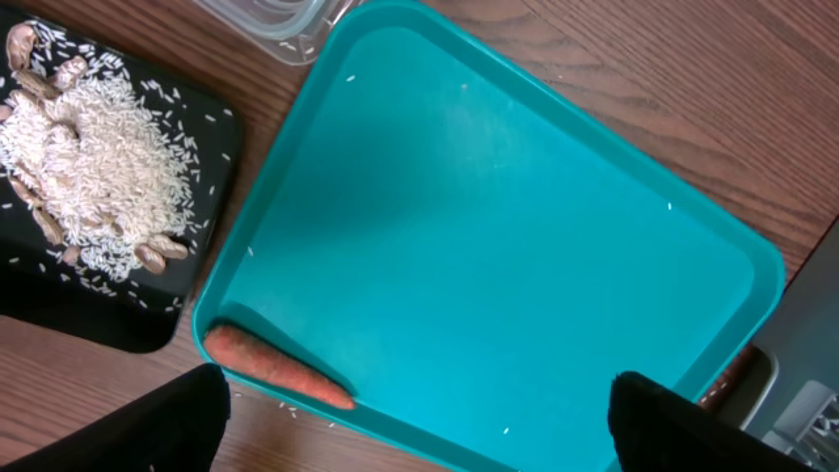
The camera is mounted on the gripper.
Left/right direction to push the carrot to the teal tray near (490, 264): right.
The black tray near (50, 302), as compared with the teal tray near (490, 264), is found further to the left in the image.
Toward the carrot, the teal tray near (490, 264) must move in the image in this vertical direction: down.
